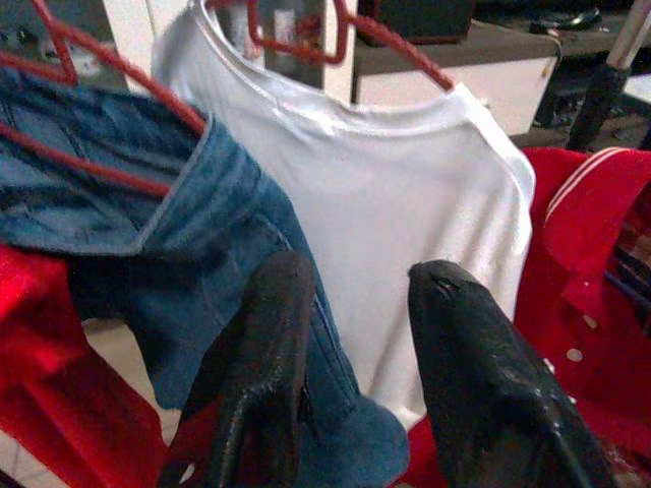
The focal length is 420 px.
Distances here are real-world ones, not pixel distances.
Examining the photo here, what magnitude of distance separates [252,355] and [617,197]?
0.319m

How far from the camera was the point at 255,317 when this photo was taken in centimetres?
7.1

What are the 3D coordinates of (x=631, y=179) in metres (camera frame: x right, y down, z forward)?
(0.210, -0.046, 0.287)

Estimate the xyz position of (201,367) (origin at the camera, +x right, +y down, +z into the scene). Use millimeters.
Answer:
(-21, 20, 67)

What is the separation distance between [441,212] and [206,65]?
0.661 feet

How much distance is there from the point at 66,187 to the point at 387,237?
0.681 ft

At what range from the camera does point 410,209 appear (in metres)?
0.268

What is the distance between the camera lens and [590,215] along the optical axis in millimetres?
306

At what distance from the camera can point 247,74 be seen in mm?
289

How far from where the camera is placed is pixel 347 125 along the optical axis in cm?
26.3

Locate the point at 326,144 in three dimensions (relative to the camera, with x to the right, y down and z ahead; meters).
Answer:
(-0.003, -0.066, 0.276)

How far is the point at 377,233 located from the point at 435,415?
0.213 meters

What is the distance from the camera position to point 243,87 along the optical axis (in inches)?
11.62

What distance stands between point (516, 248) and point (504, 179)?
4.3cm

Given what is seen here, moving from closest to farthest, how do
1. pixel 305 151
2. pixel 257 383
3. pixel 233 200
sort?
pixel 257 383 → pixel 233 200 → pixel 305 151

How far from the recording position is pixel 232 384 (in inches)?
2.37

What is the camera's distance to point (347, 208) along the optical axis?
0.289 metres

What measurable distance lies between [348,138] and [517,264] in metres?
0.129

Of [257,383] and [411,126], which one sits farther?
[411,126]

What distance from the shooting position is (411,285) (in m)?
0.098

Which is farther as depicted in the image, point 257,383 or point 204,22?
point 204,22

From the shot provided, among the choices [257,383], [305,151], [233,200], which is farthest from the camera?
[305,151]

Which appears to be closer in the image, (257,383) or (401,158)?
(257,383)
